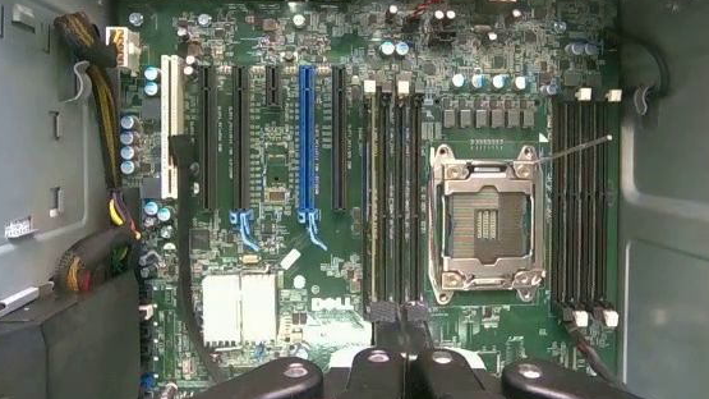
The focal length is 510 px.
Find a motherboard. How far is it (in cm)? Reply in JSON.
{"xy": [381, 143], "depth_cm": 32.0}
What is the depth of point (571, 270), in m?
0.33
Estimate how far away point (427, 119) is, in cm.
32.5
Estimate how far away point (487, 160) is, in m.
0.33
